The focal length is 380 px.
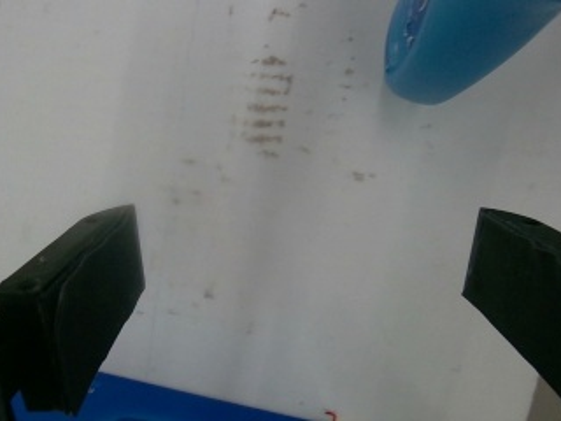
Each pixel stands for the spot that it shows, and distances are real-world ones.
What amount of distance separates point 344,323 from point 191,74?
219 millimetres

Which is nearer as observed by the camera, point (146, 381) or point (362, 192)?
point (362, 192)

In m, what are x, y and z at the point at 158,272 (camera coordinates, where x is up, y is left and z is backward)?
(-0.048, 0.095, -0.293)

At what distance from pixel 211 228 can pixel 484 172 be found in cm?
20.4

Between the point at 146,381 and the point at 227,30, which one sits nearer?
the point at 227,30

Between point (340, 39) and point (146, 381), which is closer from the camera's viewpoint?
point (340, 39)

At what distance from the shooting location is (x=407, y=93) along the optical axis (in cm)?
21.7

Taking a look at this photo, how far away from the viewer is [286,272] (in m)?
0.289

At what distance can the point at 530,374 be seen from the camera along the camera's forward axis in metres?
0.291

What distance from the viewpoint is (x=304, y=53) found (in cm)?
27.3

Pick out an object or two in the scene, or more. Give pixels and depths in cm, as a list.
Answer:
- bottle (456,44): 14.5 cm

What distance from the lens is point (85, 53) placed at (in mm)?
278

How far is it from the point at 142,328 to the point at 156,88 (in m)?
0.186

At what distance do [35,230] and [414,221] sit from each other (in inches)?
11.51

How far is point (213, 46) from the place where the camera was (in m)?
0.275

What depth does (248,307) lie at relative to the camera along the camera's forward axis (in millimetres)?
293

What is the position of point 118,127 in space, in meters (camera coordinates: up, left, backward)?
(0.063, 0.123, -0.283)

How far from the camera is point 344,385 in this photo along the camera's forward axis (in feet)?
0.974
